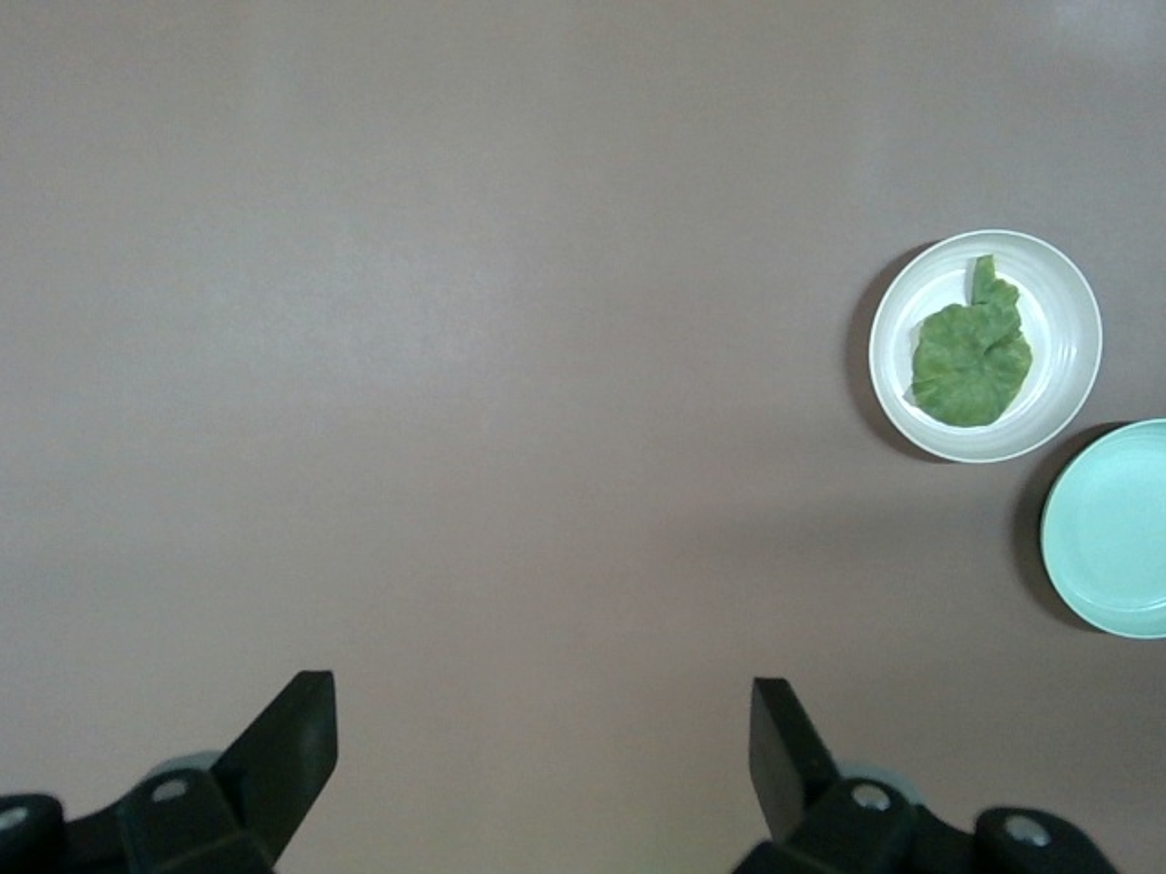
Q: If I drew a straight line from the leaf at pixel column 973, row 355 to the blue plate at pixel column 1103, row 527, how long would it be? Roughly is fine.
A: ~20 centimeters
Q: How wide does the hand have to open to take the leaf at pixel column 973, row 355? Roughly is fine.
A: It's about 12 centimeters across.
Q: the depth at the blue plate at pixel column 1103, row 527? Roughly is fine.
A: It's roughly 63 centimeters from the lens.
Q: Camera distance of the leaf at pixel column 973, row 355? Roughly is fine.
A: 61 centimeters.
